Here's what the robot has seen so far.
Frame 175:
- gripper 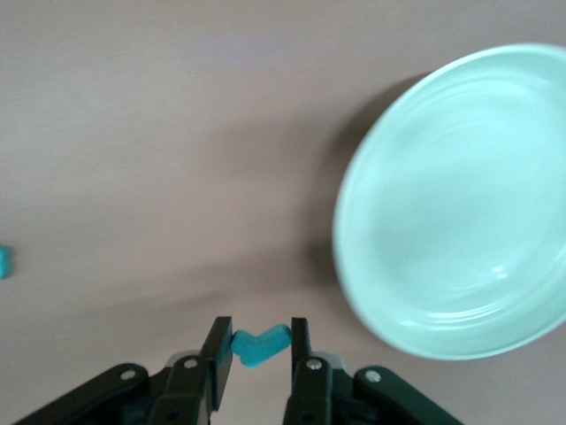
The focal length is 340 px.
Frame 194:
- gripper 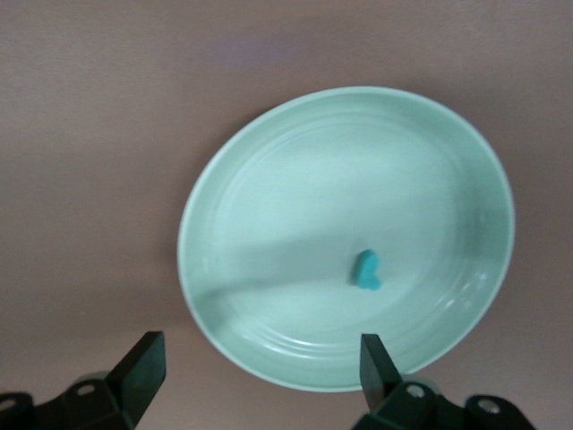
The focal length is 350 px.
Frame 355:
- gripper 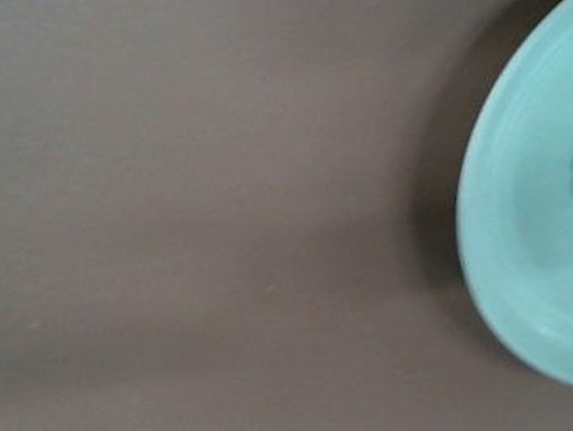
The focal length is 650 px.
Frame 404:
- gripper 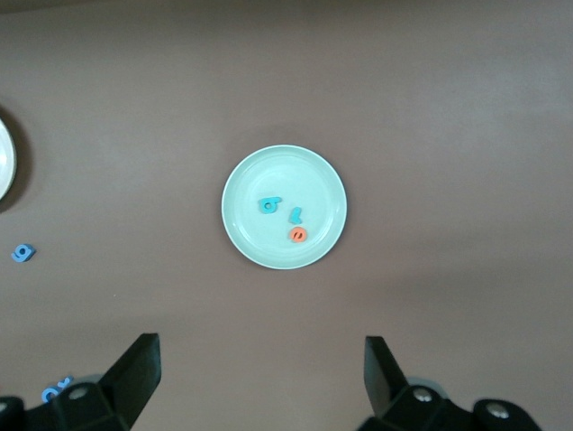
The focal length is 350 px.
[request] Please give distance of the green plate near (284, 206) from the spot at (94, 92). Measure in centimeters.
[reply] approx 36.1 cm
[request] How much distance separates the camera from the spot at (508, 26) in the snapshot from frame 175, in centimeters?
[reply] Somewhere near 20.2 cm.
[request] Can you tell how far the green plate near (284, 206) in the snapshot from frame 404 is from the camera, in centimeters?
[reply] It's 57.7 cm away.
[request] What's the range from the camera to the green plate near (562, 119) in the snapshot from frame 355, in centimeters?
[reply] 25.3 cm, roughly.
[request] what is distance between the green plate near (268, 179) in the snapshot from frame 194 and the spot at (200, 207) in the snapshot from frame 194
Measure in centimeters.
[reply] Estimated: 4.2 cm.
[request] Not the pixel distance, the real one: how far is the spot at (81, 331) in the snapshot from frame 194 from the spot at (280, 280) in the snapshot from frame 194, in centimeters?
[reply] Looks like 14.2 cm.
